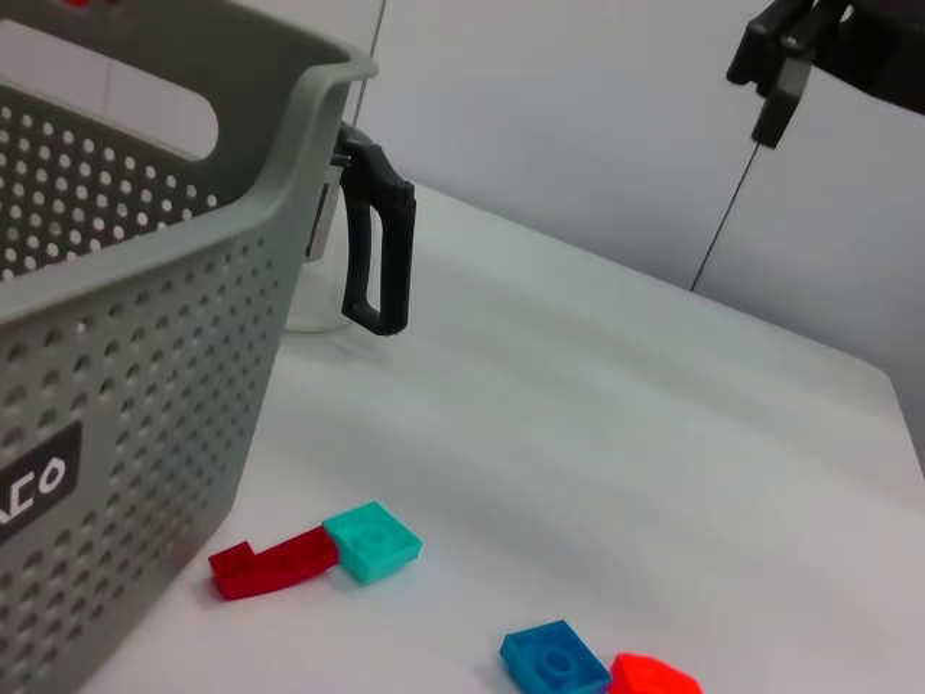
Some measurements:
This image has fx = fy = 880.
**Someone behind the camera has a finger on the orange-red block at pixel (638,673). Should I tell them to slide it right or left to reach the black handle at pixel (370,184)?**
Left

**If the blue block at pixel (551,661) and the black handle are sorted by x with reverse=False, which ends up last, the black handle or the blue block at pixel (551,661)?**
The blue block

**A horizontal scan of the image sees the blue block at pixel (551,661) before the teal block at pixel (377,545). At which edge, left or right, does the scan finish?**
Left

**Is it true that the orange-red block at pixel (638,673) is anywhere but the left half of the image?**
Yes

